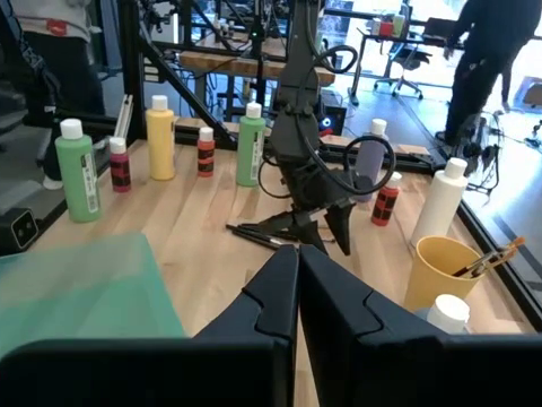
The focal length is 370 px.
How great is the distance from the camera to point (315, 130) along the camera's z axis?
46.4 cm

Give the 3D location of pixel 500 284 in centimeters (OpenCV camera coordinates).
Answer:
(36.0, 12.6, 57.3)

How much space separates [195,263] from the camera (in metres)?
0.538

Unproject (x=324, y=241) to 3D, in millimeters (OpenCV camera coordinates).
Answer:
(91, 64, 623)

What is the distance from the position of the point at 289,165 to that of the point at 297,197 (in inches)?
1.86

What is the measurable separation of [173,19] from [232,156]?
166.3cm

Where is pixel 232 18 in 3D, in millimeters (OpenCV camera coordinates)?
(-255, -1215, 2402)

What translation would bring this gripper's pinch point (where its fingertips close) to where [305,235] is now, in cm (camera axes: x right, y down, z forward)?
(4.0, 2.8, 42.5)

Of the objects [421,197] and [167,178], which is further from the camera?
[421,197]

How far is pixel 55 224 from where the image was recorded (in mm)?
582

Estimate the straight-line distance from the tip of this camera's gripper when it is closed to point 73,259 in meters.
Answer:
0.443

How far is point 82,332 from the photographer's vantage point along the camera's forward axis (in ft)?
1.376

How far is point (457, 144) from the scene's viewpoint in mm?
2486

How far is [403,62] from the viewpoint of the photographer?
13.242 ft

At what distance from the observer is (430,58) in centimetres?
399.6

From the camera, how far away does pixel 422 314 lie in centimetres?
31.6

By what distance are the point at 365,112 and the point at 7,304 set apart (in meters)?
3.772

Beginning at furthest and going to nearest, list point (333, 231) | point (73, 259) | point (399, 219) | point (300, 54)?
point (399, 219) → point (333, 231) → point (300, 54) → point (73, 259)

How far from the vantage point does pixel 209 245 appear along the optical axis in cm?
57.7

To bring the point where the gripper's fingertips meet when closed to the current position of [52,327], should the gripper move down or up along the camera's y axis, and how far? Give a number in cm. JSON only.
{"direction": "down", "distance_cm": 12.5}

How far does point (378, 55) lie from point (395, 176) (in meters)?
4.162

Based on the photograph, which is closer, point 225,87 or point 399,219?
point 399,219

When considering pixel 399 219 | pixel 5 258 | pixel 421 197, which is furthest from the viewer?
pixel 421 197

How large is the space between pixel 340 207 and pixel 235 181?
285 mm

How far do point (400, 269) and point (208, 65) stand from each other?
150.9 cm

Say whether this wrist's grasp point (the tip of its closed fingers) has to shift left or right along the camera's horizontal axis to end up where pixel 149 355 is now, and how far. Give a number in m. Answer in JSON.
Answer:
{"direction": "left", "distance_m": 0.022}

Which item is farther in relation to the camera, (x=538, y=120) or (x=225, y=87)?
(x=538, y=120)
